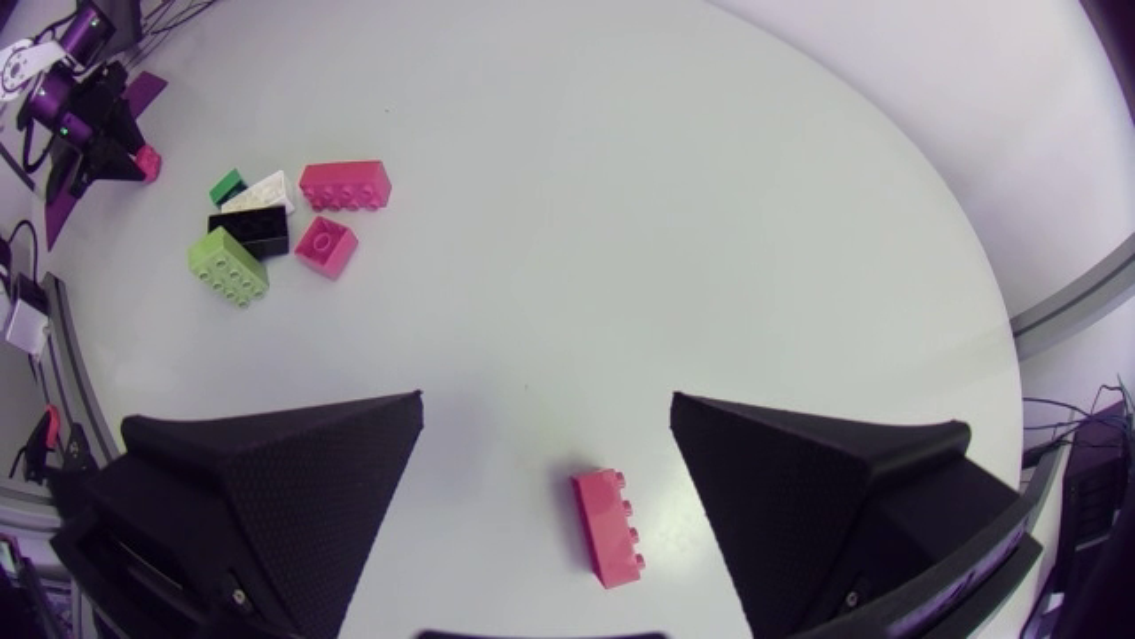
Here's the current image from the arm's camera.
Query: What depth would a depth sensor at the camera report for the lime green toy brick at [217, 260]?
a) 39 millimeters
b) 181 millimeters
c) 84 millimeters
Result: b) 181 millimeters
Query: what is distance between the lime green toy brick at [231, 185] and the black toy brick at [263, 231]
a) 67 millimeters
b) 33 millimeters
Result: a) 67 millimeters
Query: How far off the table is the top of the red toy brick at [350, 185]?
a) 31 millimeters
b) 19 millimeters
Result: a) 31 millimeters
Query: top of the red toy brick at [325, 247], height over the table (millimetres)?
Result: 23 millimeters
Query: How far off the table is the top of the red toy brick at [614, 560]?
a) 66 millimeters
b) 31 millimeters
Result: b) 31 millimeters
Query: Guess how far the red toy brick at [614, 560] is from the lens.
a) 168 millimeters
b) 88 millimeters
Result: a) 168 millimeters
